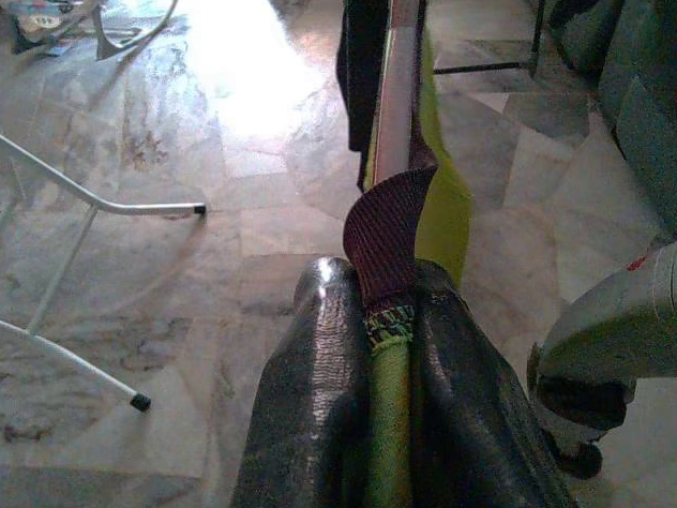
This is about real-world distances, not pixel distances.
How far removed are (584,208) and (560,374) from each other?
73.9 cm

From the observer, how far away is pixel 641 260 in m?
0.357

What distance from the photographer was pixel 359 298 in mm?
72

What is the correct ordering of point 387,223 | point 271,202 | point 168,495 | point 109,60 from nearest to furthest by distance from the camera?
point 387,223
point 168,495
point 271,202
point 109,60

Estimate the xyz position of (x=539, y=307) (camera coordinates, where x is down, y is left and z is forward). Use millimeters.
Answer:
(113, -427, 914)

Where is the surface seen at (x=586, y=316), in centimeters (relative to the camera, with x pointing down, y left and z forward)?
(5.9, -23.5, 40.5)

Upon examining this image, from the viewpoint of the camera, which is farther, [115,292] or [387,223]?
[115,292]

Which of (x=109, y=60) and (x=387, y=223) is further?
(x=109, y=60)

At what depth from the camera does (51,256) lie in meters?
1.067

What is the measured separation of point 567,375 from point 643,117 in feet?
2.787

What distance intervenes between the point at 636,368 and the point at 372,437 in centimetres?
39.3

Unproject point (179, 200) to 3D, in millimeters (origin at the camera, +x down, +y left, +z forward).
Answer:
(-140, 421, 1142)

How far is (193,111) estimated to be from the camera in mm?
1371

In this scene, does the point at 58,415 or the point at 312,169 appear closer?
the point at 58,415

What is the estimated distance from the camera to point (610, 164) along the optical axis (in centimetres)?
113.6

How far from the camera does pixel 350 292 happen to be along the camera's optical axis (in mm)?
72

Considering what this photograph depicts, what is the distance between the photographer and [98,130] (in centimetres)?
134.3

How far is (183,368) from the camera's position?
88.5 centimetres

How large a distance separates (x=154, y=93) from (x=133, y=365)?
3.160 feet

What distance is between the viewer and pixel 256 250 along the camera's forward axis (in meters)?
1.038

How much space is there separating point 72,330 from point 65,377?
0.107 meters

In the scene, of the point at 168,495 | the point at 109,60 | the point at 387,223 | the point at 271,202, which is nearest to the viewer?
the point at 387,223

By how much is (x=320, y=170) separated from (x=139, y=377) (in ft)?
2.203
